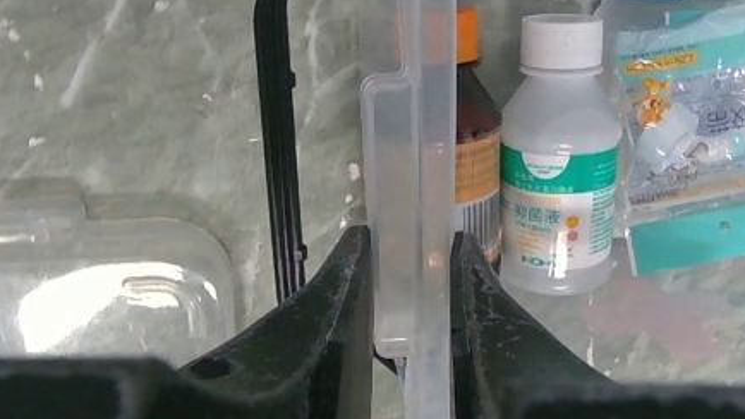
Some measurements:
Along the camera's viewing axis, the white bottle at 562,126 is 9.1 in out.
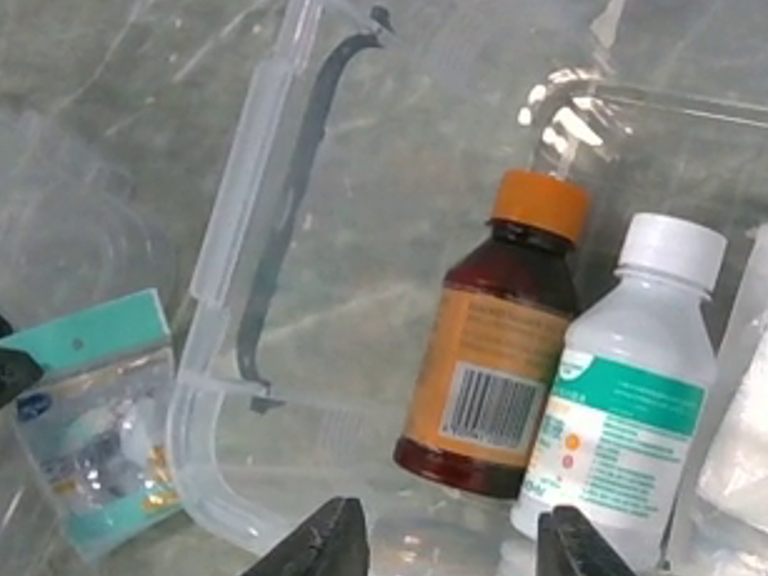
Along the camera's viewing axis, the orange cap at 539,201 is 11.8 in out.
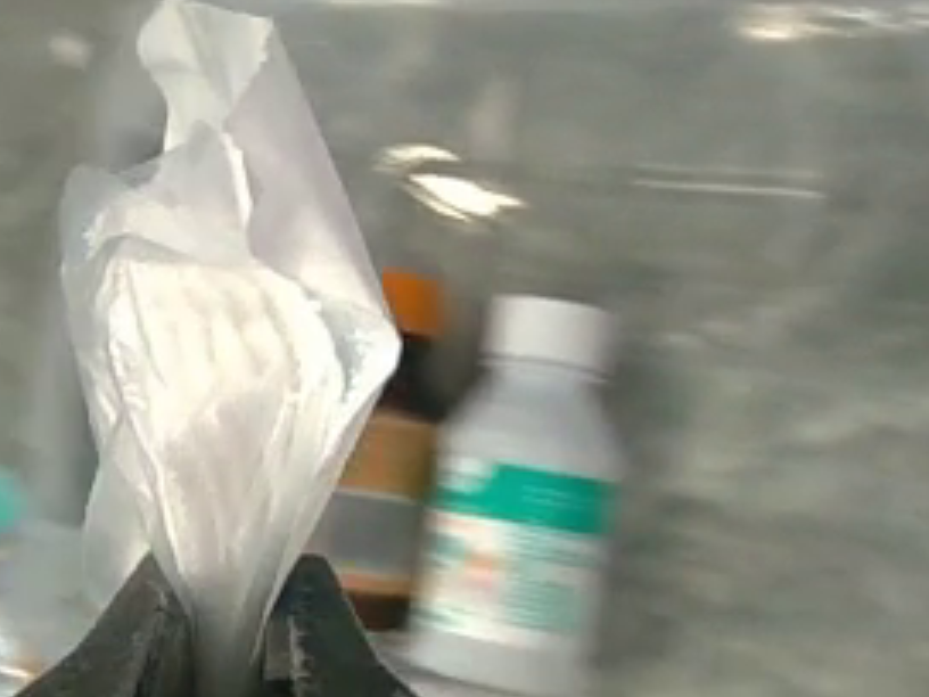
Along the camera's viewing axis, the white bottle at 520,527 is 13.1 in out.
